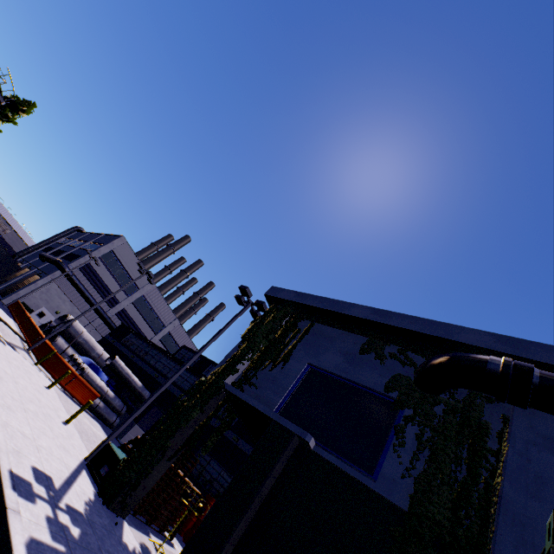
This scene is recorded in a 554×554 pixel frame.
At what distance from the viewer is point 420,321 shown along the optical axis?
10219 mm

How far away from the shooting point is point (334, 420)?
947cm

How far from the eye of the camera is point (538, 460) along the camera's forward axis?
259 inches

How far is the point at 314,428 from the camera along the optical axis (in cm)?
946

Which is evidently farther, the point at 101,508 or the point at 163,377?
the point at 163,377

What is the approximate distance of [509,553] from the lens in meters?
5.57

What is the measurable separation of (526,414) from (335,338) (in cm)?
644

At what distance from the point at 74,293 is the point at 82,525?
37.0 meters

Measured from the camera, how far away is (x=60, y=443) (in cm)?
986

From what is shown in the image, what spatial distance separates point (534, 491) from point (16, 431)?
13108 mm

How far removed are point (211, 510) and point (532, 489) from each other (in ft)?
26.2

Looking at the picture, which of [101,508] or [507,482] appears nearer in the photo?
[507,482]

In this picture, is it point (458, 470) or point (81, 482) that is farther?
point (81, 482)

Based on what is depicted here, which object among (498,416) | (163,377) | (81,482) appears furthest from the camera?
(163,377)

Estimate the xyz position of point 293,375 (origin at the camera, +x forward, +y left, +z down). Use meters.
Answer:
(11.38, -0.66, 4.03)

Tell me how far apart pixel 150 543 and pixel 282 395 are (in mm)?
6657

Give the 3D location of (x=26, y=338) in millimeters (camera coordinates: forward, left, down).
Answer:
(22391, 20257, 5003)

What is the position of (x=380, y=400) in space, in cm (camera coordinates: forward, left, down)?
(955, -357, 425)

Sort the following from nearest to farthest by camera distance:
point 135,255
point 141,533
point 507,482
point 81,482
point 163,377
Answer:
point 507,482 < point 81,482 < point 141,533 < point 163,377 < point 135,255

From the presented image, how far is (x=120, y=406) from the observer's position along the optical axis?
24.3 metres

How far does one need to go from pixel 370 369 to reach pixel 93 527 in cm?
937

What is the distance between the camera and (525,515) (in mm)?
5926

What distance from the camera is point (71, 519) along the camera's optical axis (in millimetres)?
6430
